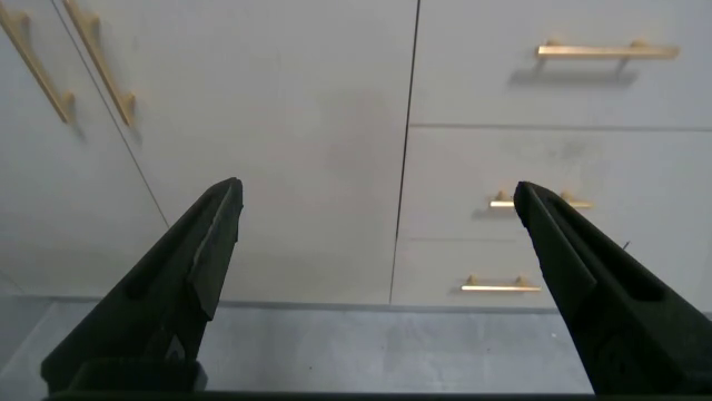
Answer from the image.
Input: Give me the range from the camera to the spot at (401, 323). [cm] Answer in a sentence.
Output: The distance between the lens and the spot at (401, 323) is 82.8cm.
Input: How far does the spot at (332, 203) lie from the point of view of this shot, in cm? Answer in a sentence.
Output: The estimated depth of the spot at (332, 203) from the camera is 60.6cm.
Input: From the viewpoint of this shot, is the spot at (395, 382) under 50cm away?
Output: no
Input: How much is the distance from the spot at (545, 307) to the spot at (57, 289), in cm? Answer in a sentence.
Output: Taking depth into account, the spot at (545, 307) and the spot at (57, 289) are 113.0cm apart.
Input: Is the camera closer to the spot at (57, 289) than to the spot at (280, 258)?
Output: no
